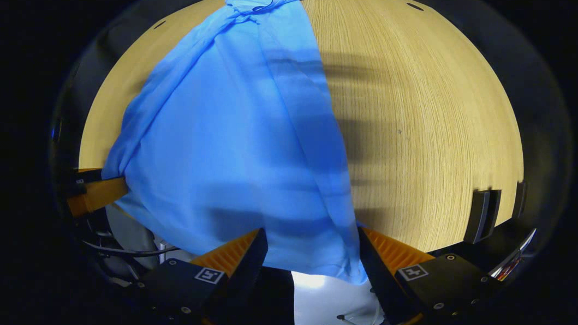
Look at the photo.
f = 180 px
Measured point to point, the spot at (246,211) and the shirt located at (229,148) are 0.064 metres apart.
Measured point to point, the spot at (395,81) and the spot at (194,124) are 0.216 metres apart.
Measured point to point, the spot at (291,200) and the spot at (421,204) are 0.115 metres apart.
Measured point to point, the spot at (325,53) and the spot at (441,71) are 0.166 metres apart.
